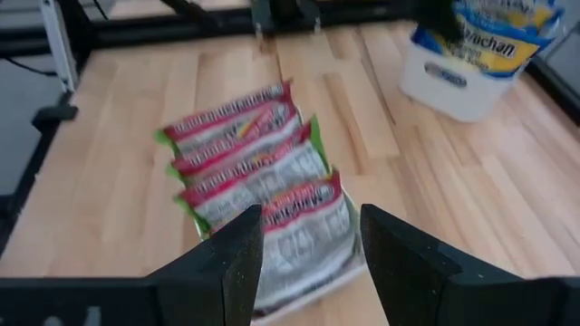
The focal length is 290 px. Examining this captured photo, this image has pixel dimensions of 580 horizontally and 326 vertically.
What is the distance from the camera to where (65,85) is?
466mm

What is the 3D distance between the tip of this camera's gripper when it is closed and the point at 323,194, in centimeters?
13.4

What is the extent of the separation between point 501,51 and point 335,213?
272 millimetres

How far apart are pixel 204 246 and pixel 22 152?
1.557 ft

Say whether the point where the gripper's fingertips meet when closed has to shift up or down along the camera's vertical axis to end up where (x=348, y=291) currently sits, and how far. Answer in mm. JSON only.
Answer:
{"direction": "down", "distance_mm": 104}

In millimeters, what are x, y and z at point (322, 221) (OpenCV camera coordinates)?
(29, 48, 245)

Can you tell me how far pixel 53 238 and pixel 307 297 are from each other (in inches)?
11.48

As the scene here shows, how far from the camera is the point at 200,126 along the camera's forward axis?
0.268 metres

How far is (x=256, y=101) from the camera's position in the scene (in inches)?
10.89

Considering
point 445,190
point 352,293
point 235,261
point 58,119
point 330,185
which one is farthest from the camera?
point 58,119

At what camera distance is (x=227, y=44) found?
1.726 feet

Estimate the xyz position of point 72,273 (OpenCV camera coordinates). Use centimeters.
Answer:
(-22.1, 11.2, 30.0)

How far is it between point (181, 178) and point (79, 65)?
1.336 feet

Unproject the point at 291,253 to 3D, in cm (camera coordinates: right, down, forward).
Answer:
(0.3, 7.2, 23.8)

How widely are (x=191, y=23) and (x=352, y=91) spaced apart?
0.325 m

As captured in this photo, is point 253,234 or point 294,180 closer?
point 253,234

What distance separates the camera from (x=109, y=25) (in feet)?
1.770

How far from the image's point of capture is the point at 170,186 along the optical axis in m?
0.357

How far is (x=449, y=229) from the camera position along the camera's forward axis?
12.49 inches

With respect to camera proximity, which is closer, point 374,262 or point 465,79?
point 374,262

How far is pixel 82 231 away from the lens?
12.83 inches

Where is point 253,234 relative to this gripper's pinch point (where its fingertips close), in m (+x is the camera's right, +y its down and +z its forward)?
(-0.020, 0.001, -0.028)

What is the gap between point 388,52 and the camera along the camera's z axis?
502 mm

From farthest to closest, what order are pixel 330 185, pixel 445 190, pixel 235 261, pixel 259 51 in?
pixel 259 51 → pixel 445 190 → pixel 330 185 → pixel 235 261

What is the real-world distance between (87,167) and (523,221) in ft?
1.726

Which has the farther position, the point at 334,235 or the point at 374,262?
the point at 334,235

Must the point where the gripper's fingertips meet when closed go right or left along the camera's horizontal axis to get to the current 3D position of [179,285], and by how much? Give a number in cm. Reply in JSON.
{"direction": "left", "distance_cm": 2.5}
